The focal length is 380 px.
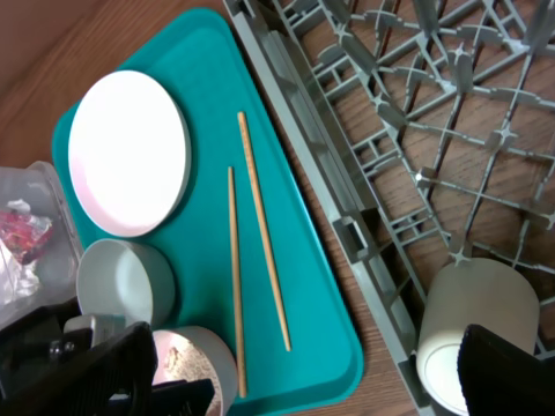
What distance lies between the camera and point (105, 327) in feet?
0.869

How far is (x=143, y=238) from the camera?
455mm

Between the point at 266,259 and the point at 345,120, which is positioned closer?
the point at 345,120

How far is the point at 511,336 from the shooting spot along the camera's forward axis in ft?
0.642

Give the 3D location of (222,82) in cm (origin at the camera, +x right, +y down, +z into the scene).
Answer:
(-5.6, -12.9, 39.0)

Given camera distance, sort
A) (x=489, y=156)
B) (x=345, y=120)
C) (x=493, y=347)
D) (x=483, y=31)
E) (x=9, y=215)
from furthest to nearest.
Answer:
1. (x=9, y=215)
2. (x=345, y=120)
3. (x=489, y=156)
4. (x=483, y=31)
5. (x=493, y=347)

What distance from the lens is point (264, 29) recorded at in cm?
28.0

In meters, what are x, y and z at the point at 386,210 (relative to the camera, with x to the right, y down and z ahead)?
(0.094, 0.002, 0.315)

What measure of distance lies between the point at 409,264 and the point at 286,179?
0.138 m

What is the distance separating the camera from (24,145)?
0.560 m

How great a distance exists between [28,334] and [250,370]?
1.259ft

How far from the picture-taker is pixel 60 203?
1.695 feet

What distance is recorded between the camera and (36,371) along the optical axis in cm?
26.1

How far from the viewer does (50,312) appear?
493 mm

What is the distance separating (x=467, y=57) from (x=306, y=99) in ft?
0.376

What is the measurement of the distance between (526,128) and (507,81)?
1.52 inches

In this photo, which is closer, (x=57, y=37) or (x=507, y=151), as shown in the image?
(x=507, y=151)
